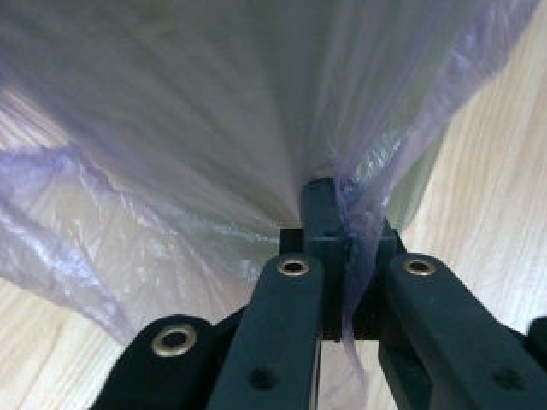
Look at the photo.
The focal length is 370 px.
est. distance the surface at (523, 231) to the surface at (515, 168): 0.045 m
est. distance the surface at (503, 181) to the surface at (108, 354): 0.236 m
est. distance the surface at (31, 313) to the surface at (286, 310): 0.210 m
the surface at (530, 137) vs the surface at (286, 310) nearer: the surface at (286, 310)
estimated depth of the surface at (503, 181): 0.206 m
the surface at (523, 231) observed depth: 0.186 m
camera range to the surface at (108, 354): 0.194 m
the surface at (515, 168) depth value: 0.210 m
